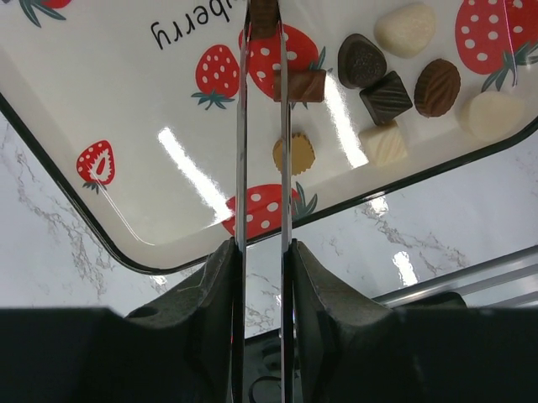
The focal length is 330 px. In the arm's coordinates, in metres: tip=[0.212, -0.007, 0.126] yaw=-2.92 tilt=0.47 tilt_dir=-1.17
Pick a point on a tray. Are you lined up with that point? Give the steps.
Tray: at (126, 84)
Spot straight below the gripper: (277, 170)
Error right in the image ~ -0.110 m
Error up in the image ~ 0.064 m
Image right, in the arm's axes = (cos(yaw), sin(yaw)) = (cos(-2.92), sin(-2.92)) = (-0.976, -0.220)
Image up, in the arm's axes = (-sin(yaw), cos(yaw)) = (0.220, -0.976)
Move = error right * image right + error up * image up = -0.110 * (-0.976, -0.220) + 0.064 * (0.220, -0.976) = (0.121, -0.038) m
Target = tip + move = (0.212, -0.007) + (0.121, -0.038) = (0.333, -0.045) m
Distance to move = sqrt(0.121**2 + (-0.038)**2) = 0.127 m
Lined up (within 0.02 m)? 0.127 >= 0.02, so no
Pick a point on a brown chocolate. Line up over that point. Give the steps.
Brown chocolate: at (263, 12)
Spot straight below the gripper: (277, 170)
Error right in the image ~ -0.008 m
Error up in the image ~ 0.105 m
Image right, in the arm's axes = (cos(yaw), sin(yaw)) = (cos(-2.92), sin(-2.92)) = (-0.976, -0.220)
Image up, in the arm's axes = (-sin(yaw), cos(yaw)) = (0.220, -0.976)
Move = error right * image right + error up * image up = -0.008 * (-0.976, -0.220) + 0.105 * (0.220, -0.976) = (0.031, -0.101) m
Target = tip + move = (0.212, -0.007) + (0.031, -0.101) = (0.243, -0.108) m
Distance to move = sqrt(0.031**2 + (-0.101)**2) = 0.106 m
Lined up already (within 0.02 m)? 0.106 >= 0.02, so no
